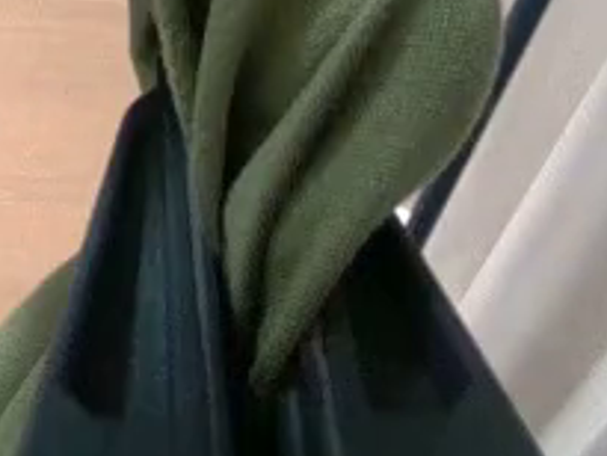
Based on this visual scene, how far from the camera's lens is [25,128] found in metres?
1.32

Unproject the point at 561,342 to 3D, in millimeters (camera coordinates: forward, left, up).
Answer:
(848, -210, -93)

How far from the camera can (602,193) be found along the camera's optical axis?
789mm

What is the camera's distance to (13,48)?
4.751 feet

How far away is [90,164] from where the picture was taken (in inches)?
51.08

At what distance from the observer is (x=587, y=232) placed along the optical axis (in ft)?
2.65

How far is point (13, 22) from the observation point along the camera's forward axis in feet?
4.93

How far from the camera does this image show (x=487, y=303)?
3.223 feet

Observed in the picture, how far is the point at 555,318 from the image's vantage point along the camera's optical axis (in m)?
0.85

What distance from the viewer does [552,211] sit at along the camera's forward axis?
34.04 inches
